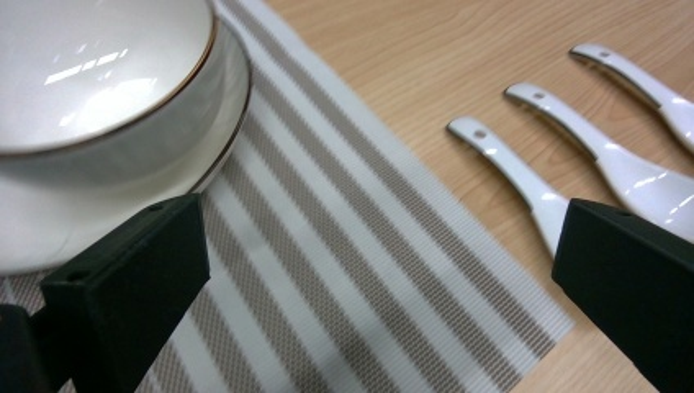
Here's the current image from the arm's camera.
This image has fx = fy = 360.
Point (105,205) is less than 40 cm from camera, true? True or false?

True

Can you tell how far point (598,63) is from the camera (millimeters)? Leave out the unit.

236

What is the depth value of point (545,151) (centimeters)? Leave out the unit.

20.7

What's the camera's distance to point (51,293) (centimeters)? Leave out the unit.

5.3

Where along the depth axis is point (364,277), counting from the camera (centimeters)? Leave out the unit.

16.9

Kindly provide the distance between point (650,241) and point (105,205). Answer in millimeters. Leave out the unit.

209

